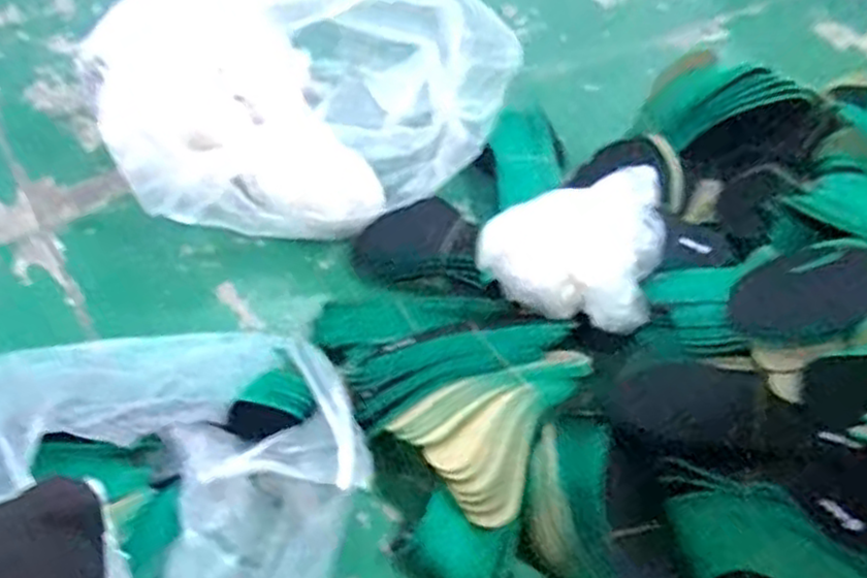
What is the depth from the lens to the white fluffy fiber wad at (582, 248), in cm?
95.7
